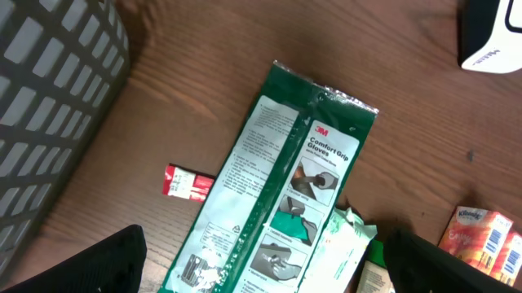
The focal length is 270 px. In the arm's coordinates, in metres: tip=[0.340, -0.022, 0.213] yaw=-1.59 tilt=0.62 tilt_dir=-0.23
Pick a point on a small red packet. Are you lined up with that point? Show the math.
Small red packet: pixel (188, 185)
Where the gripper would land if it went straight down: (234, 204)
Gap right in the image ≈ -0.052 m
Gap up in the image ≈ 0.020 m
Image right, in the arm's axes = (cos(yaw), sin(yaw)) = (cos(-1.59), sin(-1.59)) = (-0.019, -1.000)
Image up, in the arm's axes = (-sin(yaw), cos(yaw)) = (1.000, -0.019)
Move = gap right × image right + gap up × image up = -0.052 × (-0.019, -1.000) + 0.020 × (1.000, -0.019) = (0.021, 0.052) m
Target = tip + move = (0.340, -0.022) + (0.021, 0.052) = (0.361, 0.030) m
Distance to move = √(0.021² + 0.052²) = 0.056 m
Lined up (within 0.02 m)? 0.056 ≥ 0.02, so no
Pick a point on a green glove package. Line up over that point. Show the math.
Green glove package: pixel (245, 253)
Where the gripper would land if it went straight down: (234, 204)
Gap right in the image ≈ 0.014 m
Gap up in the image ≈ -0.052 m
Image right, in the arm's axes = (cos(yaw), sin(yaw)) = (cos(-1.59), sin(-1.59)) = (-0.019, -1.000)
Image up, in the arm's axes = (-sin(yaw), cos(yaw)) = (1.000, -0.019)
Move = gap right × image right + gap up × image up = 0.014 × (-0.019, -1.000) + (-0.052) × (1.000, -0.019) = (-0.052, -0.013) m
Target = tip + move = (0.340, -0.022) + (-0.052, -0.013) = (0.288, -0.035) m
Distance to move = √((-0.052)² + (-0.013)²) = 0.054 m
Lined up before the move (within 0.02 m)? 0.054 ≥ 0.02, so no
